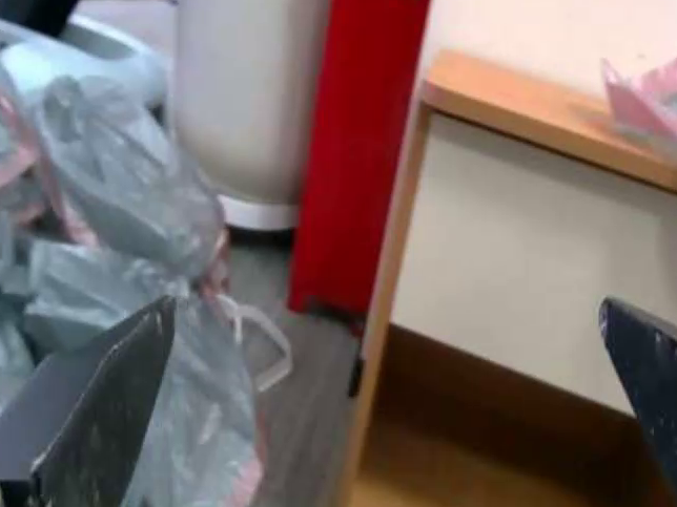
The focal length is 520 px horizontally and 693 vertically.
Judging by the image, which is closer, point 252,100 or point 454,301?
point 454,301

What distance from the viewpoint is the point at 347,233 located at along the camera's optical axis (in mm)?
984

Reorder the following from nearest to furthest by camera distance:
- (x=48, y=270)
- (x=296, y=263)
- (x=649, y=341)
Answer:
(x=649, y=341), (x=48, y=270), (x=296, y=263)

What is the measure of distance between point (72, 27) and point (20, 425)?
1.46 m

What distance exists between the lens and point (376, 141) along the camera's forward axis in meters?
0.93

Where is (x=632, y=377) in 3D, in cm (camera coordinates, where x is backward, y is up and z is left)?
(-10.8, -2.0, -6.2)

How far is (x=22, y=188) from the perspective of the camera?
681 millimetres

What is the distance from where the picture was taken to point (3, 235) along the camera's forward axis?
2.103 ft

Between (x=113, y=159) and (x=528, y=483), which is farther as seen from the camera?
(x=113, y=159)

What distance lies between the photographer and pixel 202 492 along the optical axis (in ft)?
1.93

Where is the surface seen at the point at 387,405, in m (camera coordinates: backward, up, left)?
(-0.752, -0.168, -0.071)

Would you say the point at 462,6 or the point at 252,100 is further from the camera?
the point at 252,100

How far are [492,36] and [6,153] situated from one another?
640 mm

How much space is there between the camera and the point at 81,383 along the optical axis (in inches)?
3.50

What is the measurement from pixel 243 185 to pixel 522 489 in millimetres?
730

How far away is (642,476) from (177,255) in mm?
694

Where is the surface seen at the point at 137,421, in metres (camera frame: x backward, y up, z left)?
(-0.104, -0.026, 0.041)

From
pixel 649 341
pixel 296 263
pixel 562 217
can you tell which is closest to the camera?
pixel 649 341

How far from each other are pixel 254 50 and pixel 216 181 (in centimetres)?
23.5

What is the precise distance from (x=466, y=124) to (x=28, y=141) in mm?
593

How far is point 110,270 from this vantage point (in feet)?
2.32

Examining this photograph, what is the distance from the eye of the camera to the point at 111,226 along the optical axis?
74.7cm

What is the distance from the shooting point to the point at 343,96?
0.92 meters
